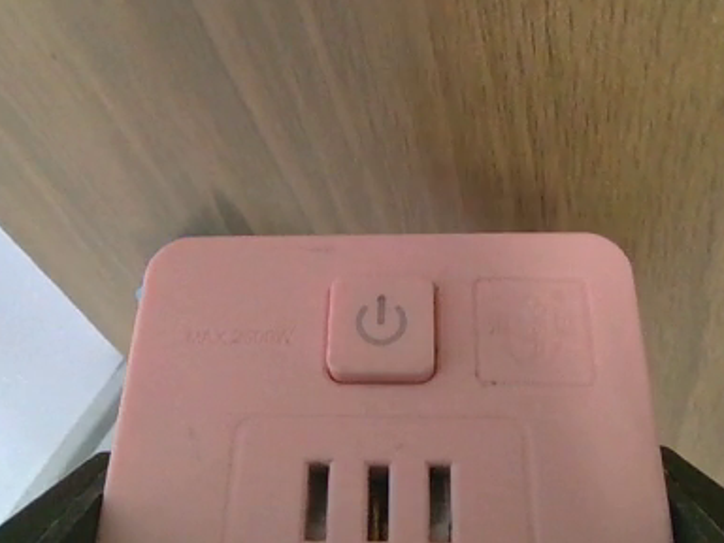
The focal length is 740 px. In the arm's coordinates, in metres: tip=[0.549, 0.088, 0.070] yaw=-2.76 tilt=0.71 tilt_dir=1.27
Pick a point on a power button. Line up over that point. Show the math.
Power button: at (379, 317)
Where the gripper would land: (528, 213)
Gap right in the image ≈ -0.005 m
Gap up in the image ≈ 0.027 m, after correcting for the viewing angle (in raw pixels, the point is below the landing spot)
Image right, in the arm's axes = (cos(yaw), sin(yaw)) = (cos(-2.76), sin(-2.76)) = (-0.928, -0.372)
Image up, in the arm's axes = (-sin(yaw), cos(yaw)) = (0.372, -0.928)
Move = gap right * image right + gap up * image up = -0.005 * (-0.928, -0.372) + 0.027 * (0.372, -0.928) = (0.015, -0.023) m
Target = tip + move = (0.549, 0.088) + (0.015, -0.023) = (0.564, 0.065) m
Length of the move = sqrt(0.015^2 + (-0.023)^2) = 0.027 m
Lined up before moving (within 0.02 m)? 0.027 >= 0.02, so no
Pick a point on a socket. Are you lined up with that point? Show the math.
Socket: at (396, 519)
Where the gripper would land: (528, 213)
Gap right in the image ≈ 0.006 m, after correcting for the viewing angle (in raw pixels, the point is left of the landing spot)
Gap up in the image ≈ 0.025 m, after correcting for the viewing angle (in raw pixels, the point is below the landing spot)
Image right, in the arm's axes = (cos(yaw), sin(yaw)) = (cos(-2.76), sin(-2.76)) = (-0.928, -0.372)
Image up, in the arm's axes = (-sin(yaw), cos(yaw)) = (0.372, -0.928)
Move = gap right * image right + gap up * image up = 0.006 * (-0.928, -0.372) + 0.025 * (0.372, -0.928) = (0.004, -0.025) m
Target = tip + move = (0.549, 0.088) + (0.004, -0.025) = (0.553, 0.063) m
Length of the move = sqrt(0.004^2 + (-0.025)^2) = 0.025 m
Lined up (within 0.02 m)? 0.025 >= 0.02, so no
